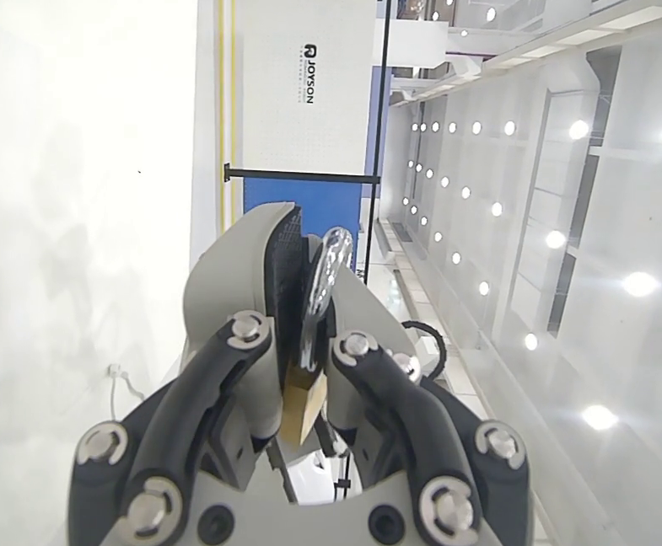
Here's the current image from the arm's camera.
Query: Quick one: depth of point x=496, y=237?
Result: About 10.200 m
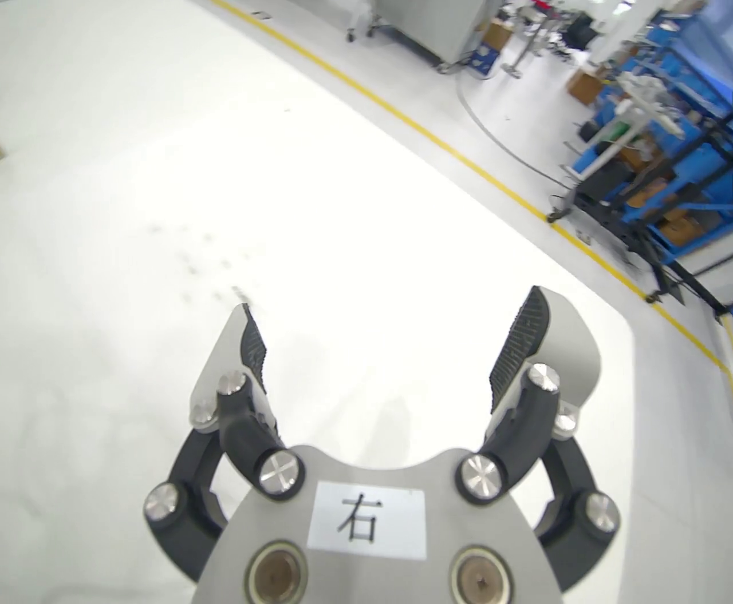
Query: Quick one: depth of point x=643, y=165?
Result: About 2.296 m
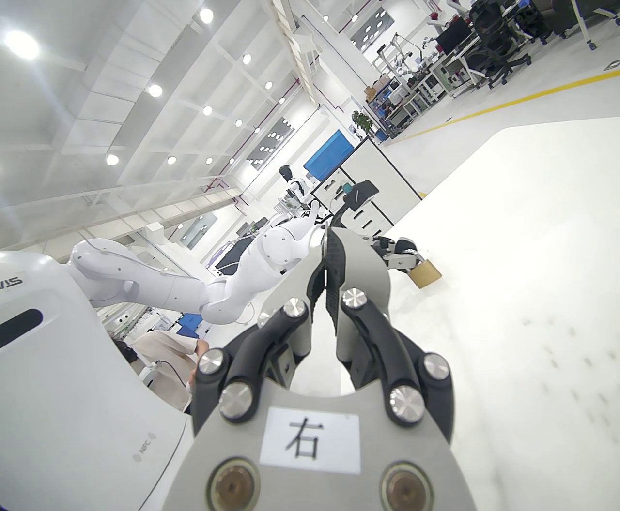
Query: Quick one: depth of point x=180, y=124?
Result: About 3.920 m
